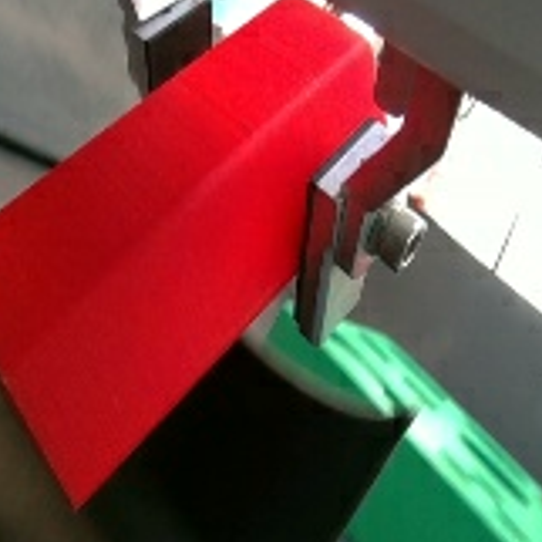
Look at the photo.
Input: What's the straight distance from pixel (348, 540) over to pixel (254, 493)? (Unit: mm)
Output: 120
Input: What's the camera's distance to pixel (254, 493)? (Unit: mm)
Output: 155
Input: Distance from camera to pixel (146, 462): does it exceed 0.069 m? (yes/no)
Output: yes
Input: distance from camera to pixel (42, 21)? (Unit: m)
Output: 0.382
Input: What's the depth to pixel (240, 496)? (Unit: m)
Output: 0.157
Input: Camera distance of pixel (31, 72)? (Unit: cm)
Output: 36.3
